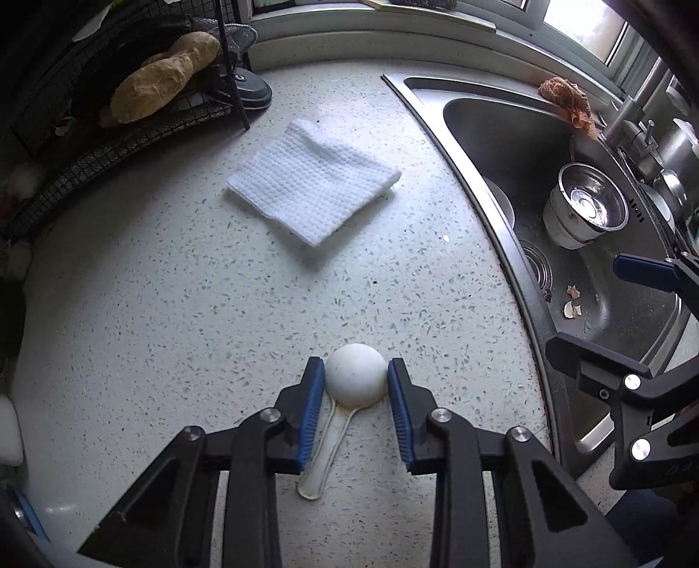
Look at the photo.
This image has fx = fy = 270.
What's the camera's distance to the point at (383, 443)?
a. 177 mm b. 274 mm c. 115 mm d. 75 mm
c. 115 mm
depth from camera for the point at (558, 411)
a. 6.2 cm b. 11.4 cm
b. 11.4 cm
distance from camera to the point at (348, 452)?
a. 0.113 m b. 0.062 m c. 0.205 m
a. 0.113 m
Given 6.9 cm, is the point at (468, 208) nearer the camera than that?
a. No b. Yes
a. No
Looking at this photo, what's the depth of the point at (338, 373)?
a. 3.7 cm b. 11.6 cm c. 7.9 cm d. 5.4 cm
b. 11.6 cm
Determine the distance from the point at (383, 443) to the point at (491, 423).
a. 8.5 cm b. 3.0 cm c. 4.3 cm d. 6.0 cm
d. 6.0 cm
